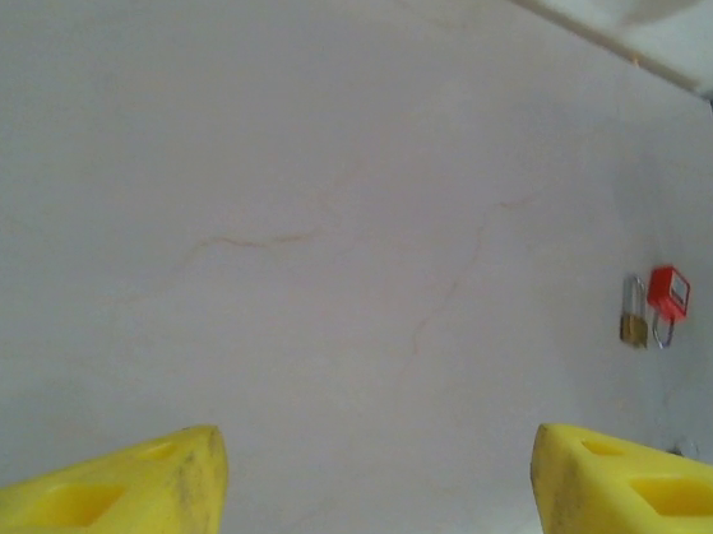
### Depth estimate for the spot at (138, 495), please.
The spot at (138, 495) appears at a camera distance of 6.8 cm.

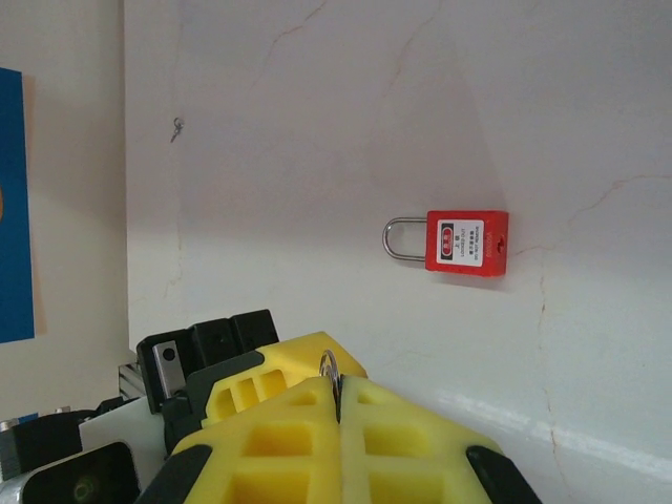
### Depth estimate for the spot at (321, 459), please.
The spot at (321, 459) appears at a camera distance of 6.0 cm.

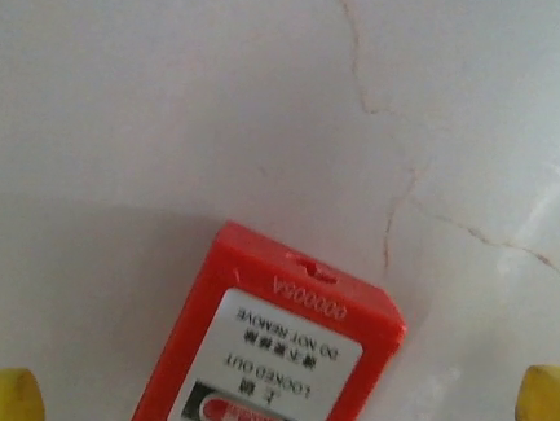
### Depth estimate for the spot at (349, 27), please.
The spot at (349, 27) appears at a camera distance of 10.1 cm.

